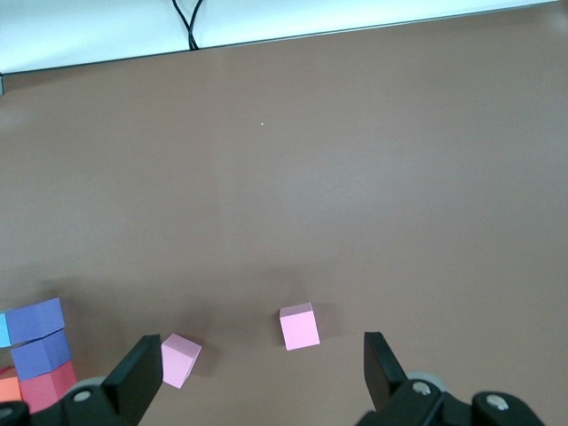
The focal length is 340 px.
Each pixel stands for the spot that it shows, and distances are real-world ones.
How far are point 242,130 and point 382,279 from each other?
399mm

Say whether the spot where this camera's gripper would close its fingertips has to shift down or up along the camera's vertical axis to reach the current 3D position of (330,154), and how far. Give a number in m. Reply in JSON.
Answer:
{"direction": "up", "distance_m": 0.176}

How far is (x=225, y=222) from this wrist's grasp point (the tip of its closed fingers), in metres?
0.520

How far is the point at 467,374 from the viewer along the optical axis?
657 mm

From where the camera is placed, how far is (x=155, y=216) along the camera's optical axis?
0.674 m

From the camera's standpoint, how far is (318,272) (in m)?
0.667

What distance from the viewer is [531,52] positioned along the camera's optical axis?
664 mm

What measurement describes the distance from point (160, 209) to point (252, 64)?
1.110ft

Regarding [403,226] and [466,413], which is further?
[403,226]

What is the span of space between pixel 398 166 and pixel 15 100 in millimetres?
774

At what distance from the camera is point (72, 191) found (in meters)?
0.678

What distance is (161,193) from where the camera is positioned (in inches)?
26.55

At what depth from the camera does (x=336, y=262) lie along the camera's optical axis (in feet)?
2.186

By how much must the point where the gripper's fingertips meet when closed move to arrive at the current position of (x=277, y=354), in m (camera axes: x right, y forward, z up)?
(-0.006, 0.502, -0.213)

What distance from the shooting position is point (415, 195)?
2.183ft

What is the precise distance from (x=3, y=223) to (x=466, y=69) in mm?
965

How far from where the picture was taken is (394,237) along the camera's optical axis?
2.182ft

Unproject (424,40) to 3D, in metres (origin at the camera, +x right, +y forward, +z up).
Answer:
(0.272, 0.669, 0.342)

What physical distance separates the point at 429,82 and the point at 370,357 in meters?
0.665

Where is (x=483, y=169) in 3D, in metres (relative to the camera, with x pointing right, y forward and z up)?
(0.383, 0.663, 0.086)

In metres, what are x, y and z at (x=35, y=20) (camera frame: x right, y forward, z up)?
(-0.500, 0.681, 0.387)

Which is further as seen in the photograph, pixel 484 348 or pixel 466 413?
pixel 484 348

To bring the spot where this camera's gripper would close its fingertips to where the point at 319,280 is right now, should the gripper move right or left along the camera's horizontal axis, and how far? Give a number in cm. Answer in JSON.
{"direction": "right", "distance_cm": 7.4}

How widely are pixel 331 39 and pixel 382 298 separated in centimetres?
51.7
